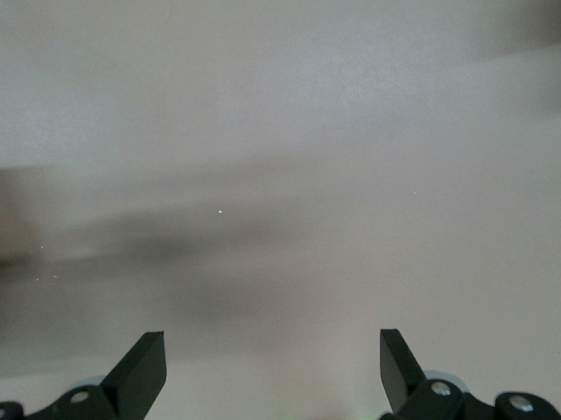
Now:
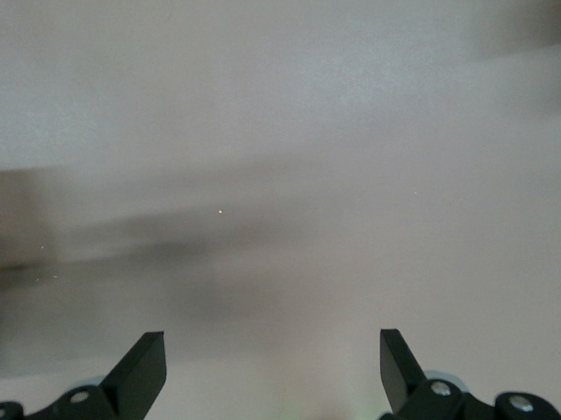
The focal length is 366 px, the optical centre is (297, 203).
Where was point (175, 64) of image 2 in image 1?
[175, 64]
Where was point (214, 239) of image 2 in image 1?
[214, 239]
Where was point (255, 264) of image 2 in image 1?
[255, 263]
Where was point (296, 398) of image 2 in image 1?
[295, 399]
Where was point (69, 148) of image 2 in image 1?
[68, 147]
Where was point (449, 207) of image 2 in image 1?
[448, 207]
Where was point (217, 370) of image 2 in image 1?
[216, 370]
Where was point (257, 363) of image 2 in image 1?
[257, 363]
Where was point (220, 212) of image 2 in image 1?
[219, 212]
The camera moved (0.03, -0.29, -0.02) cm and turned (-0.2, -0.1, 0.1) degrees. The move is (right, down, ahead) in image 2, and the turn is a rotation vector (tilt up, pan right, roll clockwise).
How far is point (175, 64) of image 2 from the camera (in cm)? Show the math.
Match in image 1: (175, 64)
Lens distortion: small
With the camera's turn undone = (175, 64) rotated by (0.2, 0.1, -0.1) degrees = (175, 63)
Disparity in y = 63 - 64 = -1 px, too small to triangulate
Estimated depth ≈ 53.5 cm
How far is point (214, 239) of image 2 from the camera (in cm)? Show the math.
Match in image 1: (214, 239)
Lens distortion: small
With the camera's turn undone = (214, 239) rotated by (0.2, 0.1, -0.1) degrees = (215, 238)
Disparity in x = 215 - 214 = 1 px, too small to triangulate
Estimated depth ≈ 59.6 cm
